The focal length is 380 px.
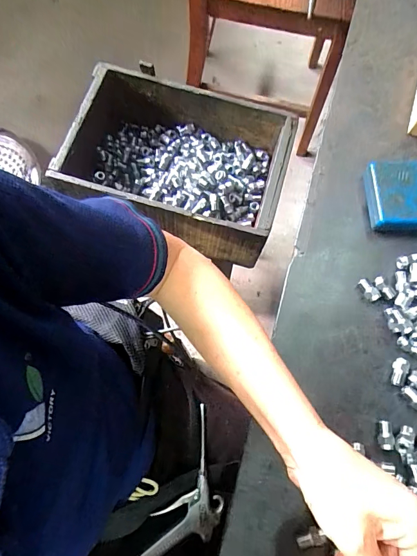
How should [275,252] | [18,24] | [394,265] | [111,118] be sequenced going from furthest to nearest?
[18,24], [275,252], [111,118], [394,265]

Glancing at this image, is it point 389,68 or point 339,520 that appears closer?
point 339,520

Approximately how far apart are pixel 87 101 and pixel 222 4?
448 mm

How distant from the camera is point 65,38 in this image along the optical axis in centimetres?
132.1

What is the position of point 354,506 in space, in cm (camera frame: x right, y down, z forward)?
(9.3, 14.7, 24.3)

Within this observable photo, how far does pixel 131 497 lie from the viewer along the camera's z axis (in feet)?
1.583

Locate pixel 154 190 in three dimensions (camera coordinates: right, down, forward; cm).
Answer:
(-9.2, -15.0, 65.3)

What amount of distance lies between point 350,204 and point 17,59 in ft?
4.383

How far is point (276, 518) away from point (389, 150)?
492 millimetres

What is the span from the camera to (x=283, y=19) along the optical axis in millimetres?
813

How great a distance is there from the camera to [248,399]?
311 millimetres

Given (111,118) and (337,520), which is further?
(111,118)

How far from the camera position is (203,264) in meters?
0.355

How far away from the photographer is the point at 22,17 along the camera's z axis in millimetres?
1306

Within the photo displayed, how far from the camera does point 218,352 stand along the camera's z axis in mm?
325

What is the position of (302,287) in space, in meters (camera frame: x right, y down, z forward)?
(0.119, 0.013, 0.480)

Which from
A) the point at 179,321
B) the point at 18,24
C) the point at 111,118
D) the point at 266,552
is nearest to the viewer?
the point at 179,321

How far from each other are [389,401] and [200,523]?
292 millimetres

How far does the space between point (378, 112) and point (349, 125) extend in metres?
0.051

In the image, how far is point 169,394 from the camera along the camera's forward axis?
21.30 inches

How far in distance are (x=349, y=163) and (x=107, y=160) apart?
16.56 inches

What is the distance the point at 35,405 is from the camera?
0.773ft
